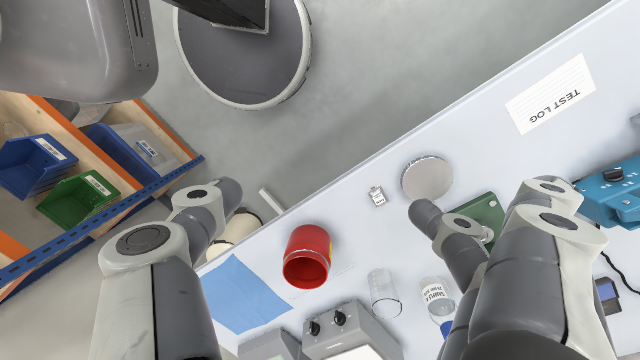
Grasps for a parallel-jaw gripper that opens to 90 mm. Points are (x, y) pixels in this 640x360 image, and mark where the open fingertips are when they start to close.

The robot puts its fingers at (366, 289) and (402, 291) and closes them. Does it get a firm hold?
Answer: Yes

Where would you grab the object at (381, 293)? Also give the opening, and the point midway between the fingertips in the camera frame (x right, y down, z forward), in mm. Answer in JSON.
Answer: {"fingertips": [[366, 294], [397, 286]], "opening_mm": 78, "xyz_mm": [151, 271, 551]}

